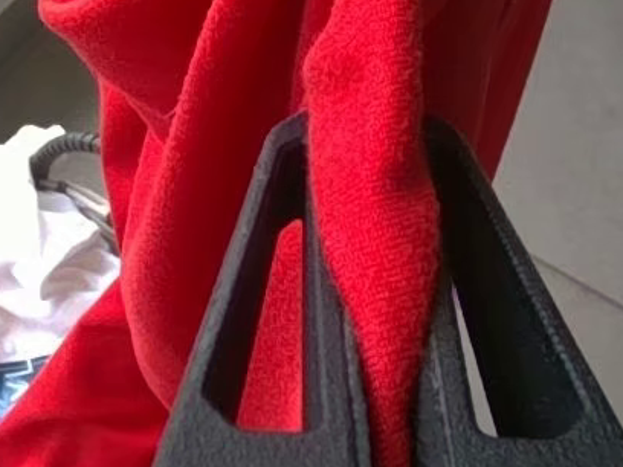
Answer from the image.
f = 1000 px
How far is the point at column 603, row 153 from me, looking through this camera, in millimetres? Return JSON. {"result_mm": 1160}
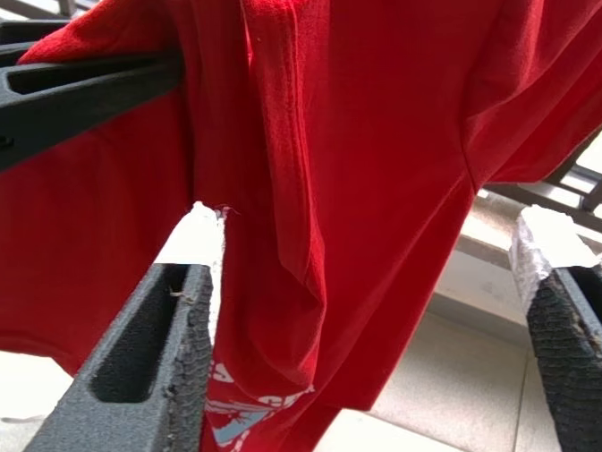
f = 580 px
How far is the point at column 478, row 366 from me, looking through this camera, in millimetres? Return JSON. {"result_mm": 1081}
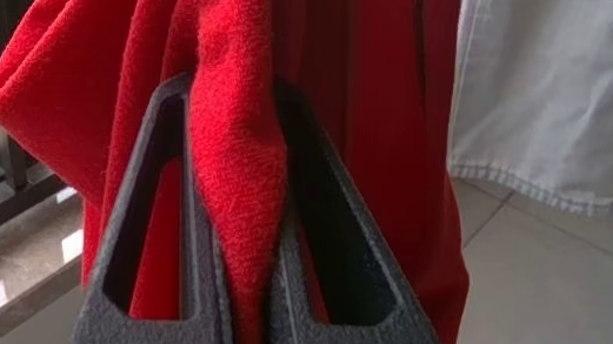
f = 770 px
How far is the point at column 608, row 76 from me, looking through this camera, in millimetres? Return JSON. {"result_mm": 753}
